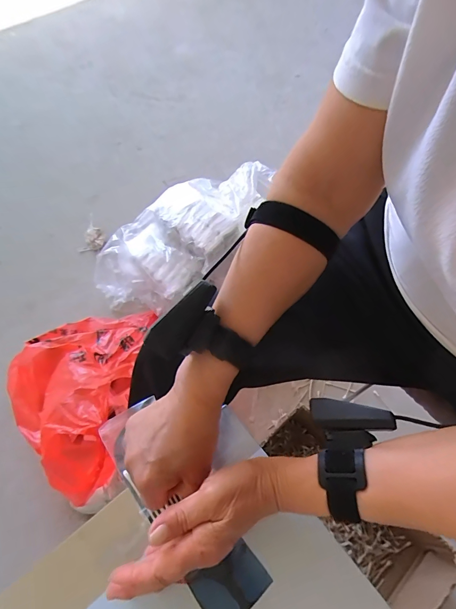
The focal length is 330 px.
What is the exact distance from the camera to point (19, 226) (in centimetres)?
113.5

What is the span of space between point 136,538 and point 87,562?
4.7cm

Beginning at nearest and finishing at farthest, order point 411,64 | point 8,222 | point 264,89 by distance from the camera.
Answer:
point 411,64
point 8,222
point 264,89

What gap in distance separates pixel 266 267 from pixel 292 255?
0.023 m

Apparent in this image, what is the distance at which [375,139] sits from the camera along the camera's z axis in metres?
0.220

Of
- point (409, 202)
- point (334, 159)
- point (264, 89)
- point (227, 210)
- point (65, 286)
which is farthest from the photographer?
point (264, 89)

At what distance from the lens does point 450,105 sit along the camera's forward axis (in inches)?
6.47

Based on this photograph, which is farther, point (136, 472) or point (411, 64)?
point (136, 472)

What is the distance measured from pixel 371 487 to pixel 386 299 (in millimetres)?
197

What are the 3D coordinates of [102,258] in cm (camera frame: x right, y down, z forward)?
(-32.9, -11.9, 86.9)

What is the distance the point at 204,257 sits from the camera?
75.9cm

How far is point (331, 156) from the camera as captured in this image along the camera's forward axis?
0.797 feet

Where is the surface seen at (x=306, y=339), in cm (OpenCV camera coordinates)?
(8.9, 4.0, 37.8)

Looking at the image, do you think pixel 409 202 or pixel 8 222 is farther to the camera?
pixel 8 222

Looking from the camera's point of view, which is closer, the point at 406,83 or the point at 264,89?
the point at 406,83

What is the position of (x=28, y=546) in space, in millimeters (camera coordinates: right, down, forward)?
(-436, 529, 727)

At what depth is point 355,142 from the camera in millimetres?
228

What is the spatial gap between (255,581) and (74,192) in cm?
124.8

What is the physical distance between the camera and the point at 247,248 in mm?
286

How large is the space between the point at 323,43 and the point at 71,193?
1135 millimetres

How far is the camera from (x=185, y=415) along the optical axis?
281 millimetres

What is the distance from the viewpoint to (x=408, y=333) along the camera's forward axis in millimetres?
362

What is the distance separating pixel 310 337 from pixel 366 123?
0.224m
